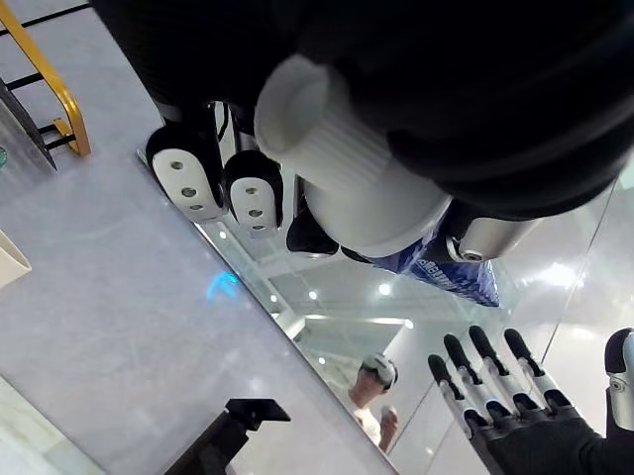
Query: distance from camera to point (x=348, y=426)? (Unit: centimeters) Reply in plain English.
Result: Relative to the camera, point (x=348, y=426) sits at a depth of 50.0 centimeters.
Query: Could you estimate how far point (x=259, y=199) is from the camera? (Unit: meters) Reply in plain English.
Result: The z-distance from the camera to point (x=259, y=199) is 0.108 meters.
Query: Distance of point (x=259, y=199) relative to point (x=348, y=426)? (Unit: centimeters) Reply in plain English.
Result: Going straight from point (x=348, y=426) to point (x=259, y=199) covers 50.7 centimeters.
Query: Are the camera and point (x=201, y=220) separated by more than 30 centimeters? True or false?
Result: false
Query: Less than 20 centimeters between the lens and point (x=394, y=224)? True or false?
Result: true
